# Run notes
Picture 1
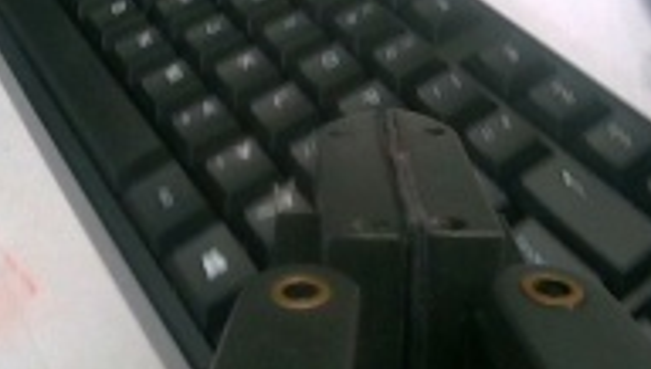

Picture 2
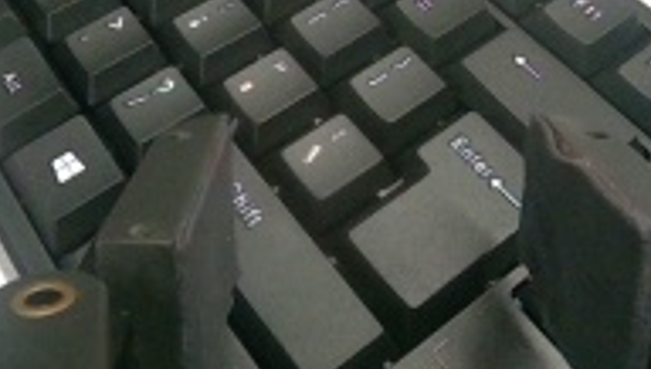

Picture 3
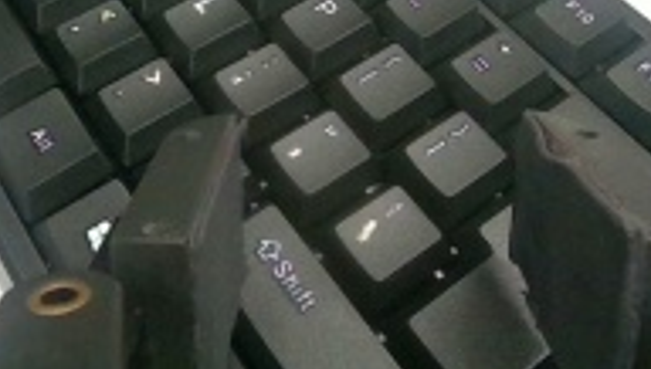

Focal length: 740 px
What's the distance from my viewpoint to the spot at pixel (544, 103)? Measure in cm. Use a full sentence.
From the viewpoint of this photo, the spot at pixel (544, 103) is 13.7 centimetres away.
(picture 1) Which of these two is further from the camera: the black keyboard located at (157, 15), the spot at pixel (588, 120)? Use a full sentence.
Of the black keyboard located at (157, 15) and the spot at pixel (588, 120), the more distant from the viewpoint is the black keyboard located at (157, 15).
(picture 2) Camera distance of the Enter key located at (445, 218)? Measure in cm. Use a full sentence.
From the lens, the Enter key located at (445, 218) is about 12.3 centimetres away.
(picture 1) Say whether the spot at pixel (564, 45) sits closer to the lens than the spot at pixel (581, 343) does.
nope
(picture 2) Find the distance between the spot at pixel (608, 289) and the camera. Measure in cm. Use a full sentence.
The distance between the lens and the spot at pixel (608, 289) is 7.7 centimetres.
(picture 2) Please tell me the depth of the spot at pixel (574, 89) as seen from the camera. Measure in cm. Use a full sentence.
The image puts the spot at pixel (574, 89) at a depth of 13.4 centimetres.
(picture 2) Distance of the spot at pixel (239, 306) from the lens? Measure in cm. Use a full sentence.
The spot at pixel (239, 306) is at a depth of 11.9 centimetres.
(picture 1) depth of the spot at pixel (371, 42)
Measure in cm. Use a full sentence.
The range from the camera to the spot at pixel (371, 42) is 20.9 centimetres.
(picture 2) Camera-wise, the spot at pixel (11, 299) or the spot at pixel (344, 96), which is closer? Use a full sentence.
Between the spot at pixel (11, 299) and the spot at pixel (344, 96), the one that comes first in depth is the spot at pixel (11, 299).
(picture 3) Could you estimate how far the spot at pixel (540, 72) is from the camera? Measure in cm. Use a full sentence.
The distance between the lens and the spot at pixel (540, 72) is 13.6 centimetres.
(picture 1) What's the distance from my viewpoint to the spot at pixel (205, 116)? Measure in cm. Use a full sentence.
Measured from the camera, the spot at pixel (205, 116) is 19.6 centimetres away.
